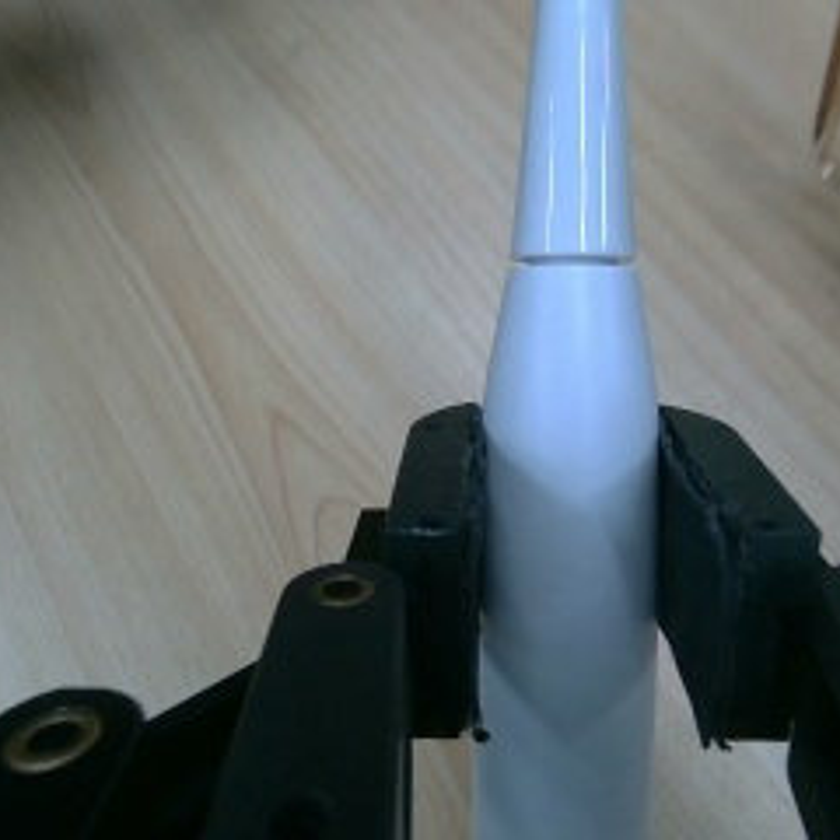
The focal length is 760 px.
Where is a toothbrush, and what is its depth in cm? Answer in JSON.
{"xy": [568, 390], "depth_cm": 8.8}
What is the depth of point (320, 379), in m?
0.211
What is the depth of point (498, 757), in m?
0.097
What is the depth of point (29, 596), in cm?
19.9
